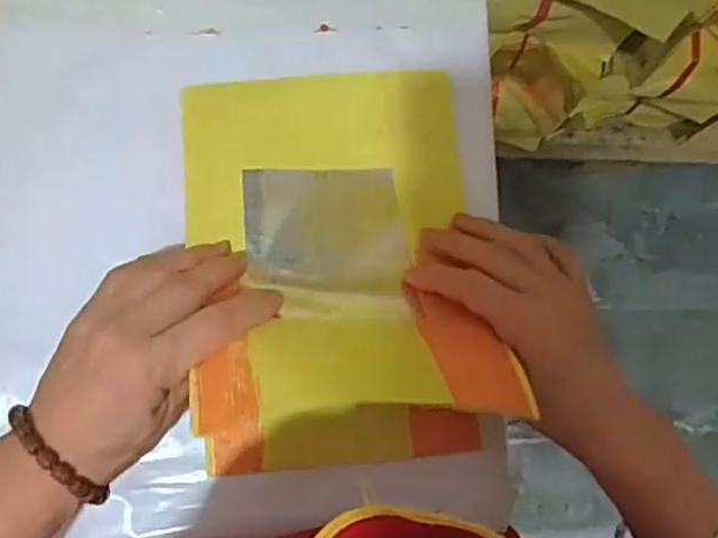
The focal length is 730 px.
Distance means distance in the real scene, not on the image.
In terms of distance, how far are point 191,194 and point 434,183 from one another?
0.458 ft

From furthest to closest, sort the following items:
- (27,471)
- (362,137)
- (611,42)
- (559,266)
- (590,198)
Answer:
(590,198), (611,42), (362,137), (559,266), (27,471)

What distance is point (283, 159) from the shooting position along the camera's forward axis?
1.385 feet

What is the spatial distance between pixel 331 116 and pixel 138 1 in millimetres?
133

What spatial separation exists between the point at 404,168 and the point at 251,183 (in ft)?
0.30

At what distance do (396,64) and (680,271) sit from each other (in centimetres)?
110.0

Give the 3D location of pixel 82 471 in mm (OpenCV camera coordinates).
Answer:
(-122, 89, 319)

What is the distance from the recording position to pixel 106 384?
0.32 meters

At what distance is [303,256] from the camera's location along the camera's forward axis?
0.40m

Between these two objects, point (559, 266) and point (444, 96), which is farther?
point (444, 96)

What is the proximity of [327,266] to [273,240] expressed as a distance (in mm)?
33

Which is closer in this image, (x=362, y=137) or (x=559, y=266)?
(x=559, y=266)

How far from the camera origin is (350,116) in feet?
1.42

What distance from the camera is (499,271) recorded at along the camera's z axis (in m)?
0.38

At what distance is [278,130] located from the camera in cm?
42.4

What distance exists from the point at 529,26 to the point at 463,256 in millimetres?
591

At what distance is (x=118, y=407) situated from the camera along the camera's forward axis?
12.31 inches

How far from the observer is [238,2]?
44.0 centimetres

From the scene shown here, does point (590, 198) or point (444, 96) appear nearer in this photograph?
point (444, 96)

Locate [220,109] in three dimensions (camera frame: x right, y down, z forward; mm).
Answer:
(-79, -92, 418)

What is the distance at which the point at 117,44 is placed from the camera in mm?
430

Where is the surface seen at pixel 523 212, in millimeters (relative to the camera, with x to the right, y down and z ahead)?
(309, -105, 1374)

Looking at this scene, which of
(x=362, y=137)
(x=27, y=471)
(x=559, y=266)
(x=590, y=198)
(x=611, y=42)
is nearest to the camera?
(x=27, y=471)
